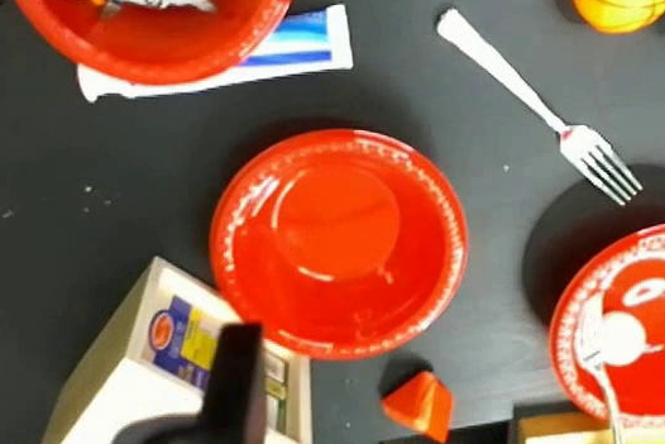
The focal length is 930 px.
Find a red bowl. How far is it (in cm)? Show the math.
Location: (338, 224)
Endpoints: (210, 244), (467, 244)
Size in the image = 467 − 210 = 257 px
Actual size ≈ 17.6 cm
Depth = focal length × actual size / size in the image = 930 × 17.6 / 257 = 63.7 cm
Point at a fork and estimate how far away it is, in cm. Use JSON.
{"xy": [585, 148], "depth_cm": 66.7}
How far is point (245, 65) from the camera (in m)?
0.594
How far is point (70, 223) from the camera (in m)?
0.676
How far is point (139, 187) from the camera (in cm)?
66.6
